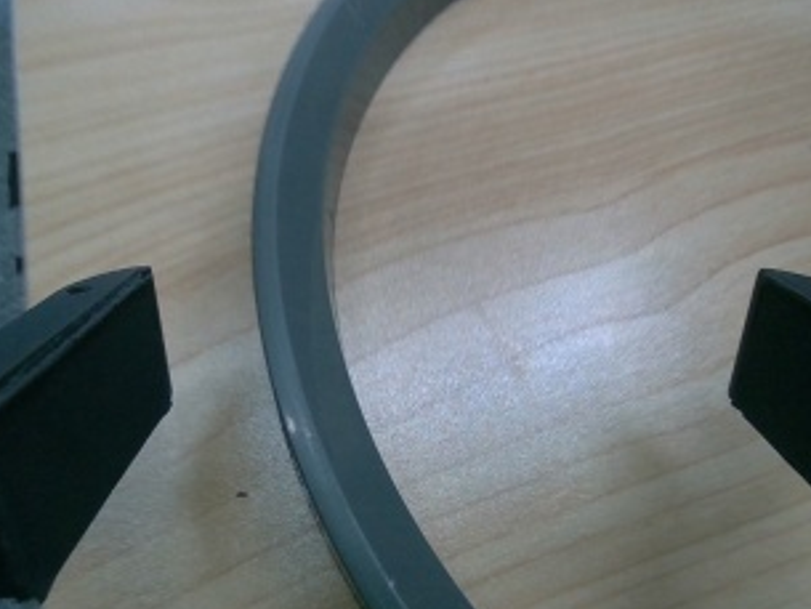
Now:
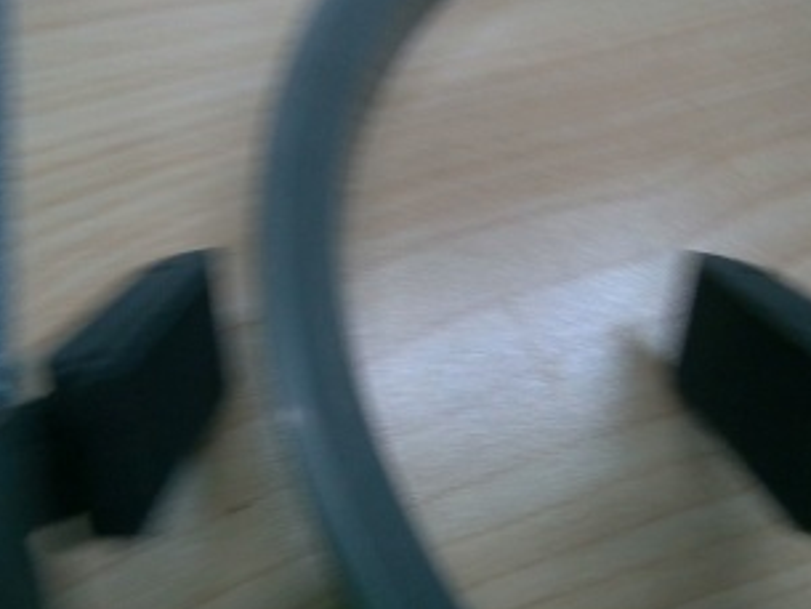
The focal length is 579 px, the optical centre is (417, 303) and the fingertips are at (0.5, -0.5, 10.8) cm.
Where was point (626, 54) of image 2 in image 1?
[580, 80]
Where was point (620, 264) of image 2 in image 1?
[579, 270]
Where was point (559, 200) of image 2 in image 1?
[523, 214]
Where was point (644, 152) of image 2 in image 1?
[599, 170]
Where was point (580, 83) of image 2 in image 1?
[540, 108]
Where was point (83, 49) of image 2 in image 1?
[84, 79]
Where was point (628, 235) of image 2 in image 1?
[586, 244]
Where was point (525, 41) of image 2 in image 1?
[490, 71]
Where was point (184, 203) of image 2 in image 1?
[184, 222]
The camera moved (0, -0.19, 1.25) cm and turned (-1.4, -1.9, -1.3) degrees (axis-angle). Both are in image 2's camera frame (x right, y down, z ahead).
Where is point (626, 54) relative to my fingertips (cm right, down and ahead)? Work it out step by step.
Match in image 1: (580, 80)
Lens distortion: small
Corrected for the turn = (580, 80) rotated by (1.4, 1.9, 1.3) degrees = (608, 65)
Disparity in x = 608 − 626 = -18 px
Pixels from centre = 608 − 417 = 191 px
Depth = (focal length × move right − pixels from centre × move ahead) ÷ disparity = (579 × 0 − 191 × 1.25) ÷ (-18) = (0 − 238.75) ÷ (-18) = -238.75 ÷ (-18) = 13.3 cm
Right of the camera = (x − centre x) × depth ÷ focal length = (626 − 417) × 13.3 ÷ 579 = 4.8 cm
Down from the camera = (y − centre y) × depth ÷ focal length = (54 − 303) × 13.3 ÷ 579 = -5.7 cm
Offset = (right, down, depth) − fingertips = (4.8, -5.7, 13.3) − (0.5, -0.5, 10.8) = (4.3, -5.2, 2.5) cm
Between the fingers? no
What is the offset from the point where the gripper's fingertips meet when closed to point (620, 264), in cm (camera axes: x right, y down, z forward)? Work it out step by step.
Match in image 1: (579, 270)
Lens distortion: small
Corrected for the turn = (579, 270) rotated by (1.4, 1.9, 1.3) degrees = (601, 259)
Disparity in x = 601 − 620 = -19 px
Pixels from centre = 601 − 417 = 184 px
Depth = (focal length × move right − pixels from centre × move ahead) ÷ disparity = (579 × 0 − 184 × 1.25) ÷ (-19) = (0 − 230) ÷ (-19) = -230 ÷ (-19) = 12.1 cm
Right of the camera = (x − centre x) × depth ÷ focal length = (620 − 417) × 12.1 ÷ 579 = 4.2 cm
Down from the camera = (y − centre y) × depth ÷ focal length = (264 − 303) × 12.1 ÷ 579 = -0.8 cm
Offset = (right, down, depth) − fingertips = (4.2, -0.8, 12.1) − (0.5, -0.5, 10.8) = (3.7, -0.3, 1.3) cm
Between the fingers? maybe
